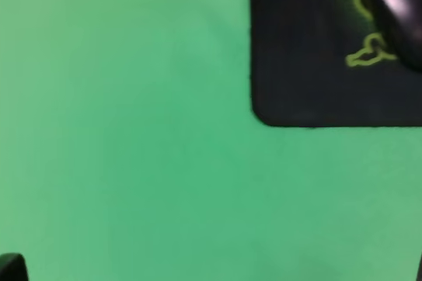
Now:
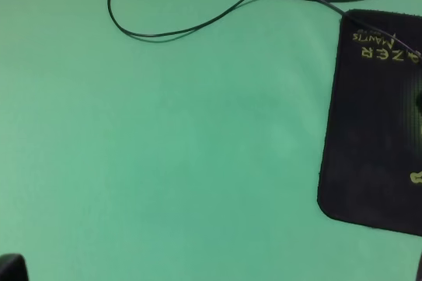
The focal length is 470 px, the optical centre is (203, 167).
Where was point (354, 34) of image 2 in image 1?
out of view
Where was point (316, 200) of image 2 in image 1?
[251, 109]
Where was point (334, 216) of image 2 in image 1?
[272, 123]
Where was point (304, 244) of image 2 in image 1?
[245, 162]
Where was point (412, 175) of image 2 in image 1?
[348, 57]
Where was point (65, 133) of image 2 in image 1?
out of view
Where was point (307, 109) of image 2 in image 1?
out of view
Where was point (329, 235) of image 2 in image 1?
[269, 146]
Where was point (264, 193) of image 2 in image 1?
[194, 113]
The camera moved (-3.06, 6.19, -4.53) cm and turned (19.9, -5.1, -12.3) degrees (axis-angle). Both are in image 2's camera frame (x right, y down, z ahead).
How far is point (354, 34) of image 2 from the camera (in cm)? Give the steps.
In image 1: out of view, so can't triangulate
Depth by eye ≈ 47.5 cm
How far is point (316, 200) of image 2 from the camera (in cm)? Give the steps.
In image 1: (251, 109)
Lens distortion: small
With the camera's turn undone = (251, 109) rotated by (-19.9, 5.1, 12.3) degrees = (289, 290)
Disparity in y = 290 - 200 = 90 px
Pixels from centre = 290 - 167 = 123 px
Depth = (focal length · move down - pixels from centre · move ahead) / disparity = (470 · 6.19 - 123 · (-4.53)) / 90 = (2909.3 - (-557.19)) / 90 = 3466.49 / 90 = 38.5 cm
